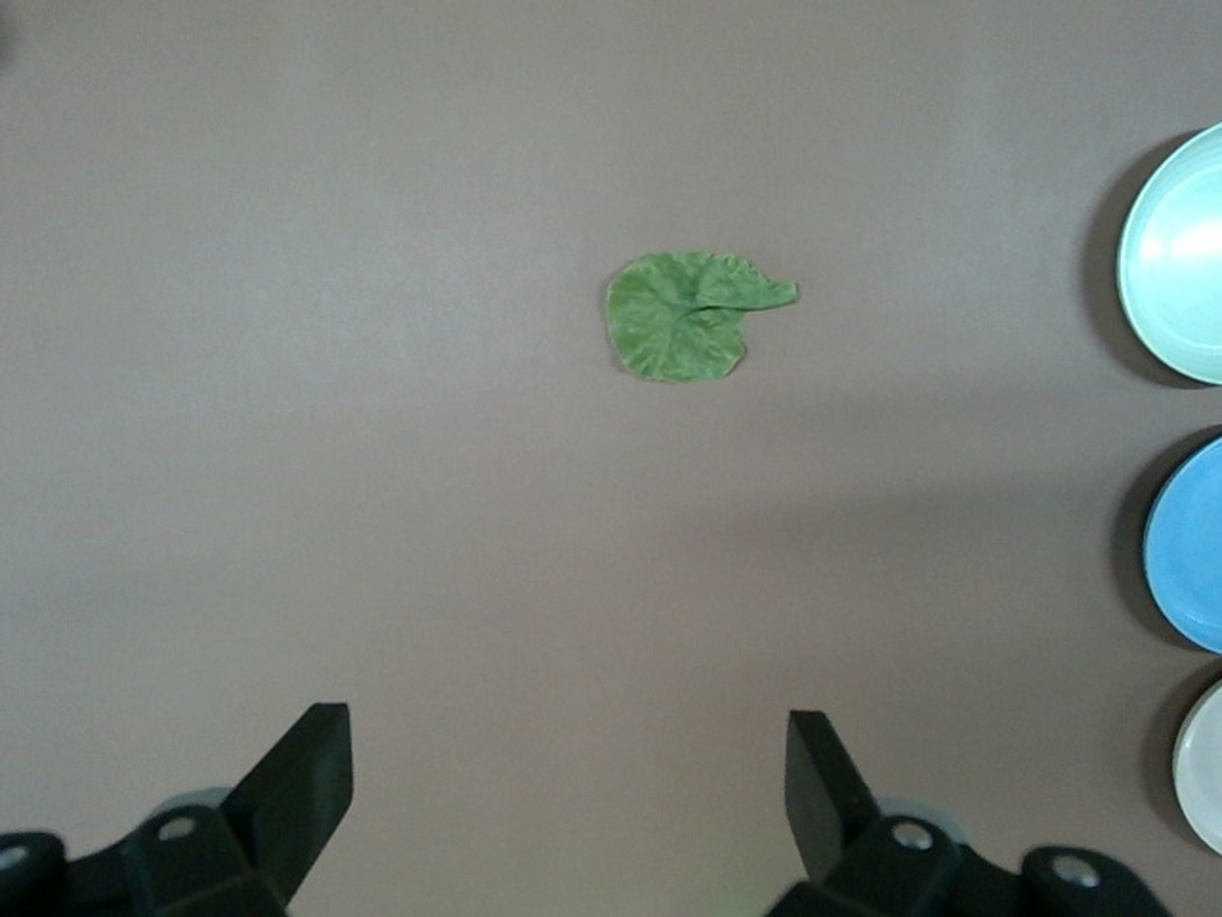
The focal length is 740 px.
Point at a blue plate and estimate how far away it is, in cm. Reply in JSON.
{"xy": [1186, 516], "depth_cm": 59.7}
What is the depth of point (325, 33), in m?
0.571
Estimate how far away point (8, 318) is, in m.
0.613
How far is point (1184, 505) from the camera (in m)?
0.595
